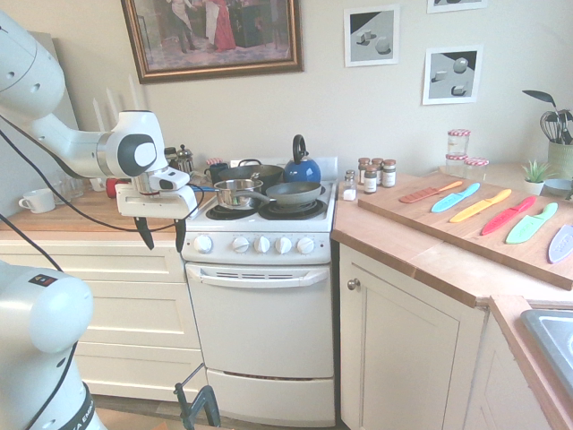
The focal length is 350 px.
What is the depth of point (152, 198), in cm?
84.2
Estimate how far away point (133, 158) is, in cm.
69.1
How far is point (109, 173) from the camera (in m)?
0.700
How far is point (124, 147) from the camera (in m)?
0.679
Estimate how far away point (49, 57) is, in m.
0.498
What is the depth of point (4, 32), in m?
0.429
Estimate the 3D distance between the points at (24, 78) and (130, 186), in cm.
39.9
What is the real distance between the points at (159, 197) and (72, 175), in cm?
18.3
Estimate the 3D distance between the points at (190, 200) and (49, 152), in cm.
28.6
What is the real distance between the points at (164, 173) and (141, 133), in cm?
11.3
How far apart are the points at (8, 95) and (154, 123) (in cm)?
31.6
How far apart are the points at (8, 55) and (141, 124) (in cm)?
30.4
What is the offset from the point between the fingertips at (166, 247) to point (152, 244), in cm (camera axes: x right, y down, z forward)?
-3.8, -0.9, 0.8
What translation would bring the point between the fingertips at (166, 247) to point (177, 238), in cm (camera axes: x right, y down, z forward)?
4.1, -2.6, -3.7
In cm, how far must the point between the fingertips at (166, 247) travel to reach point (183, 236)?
6.4
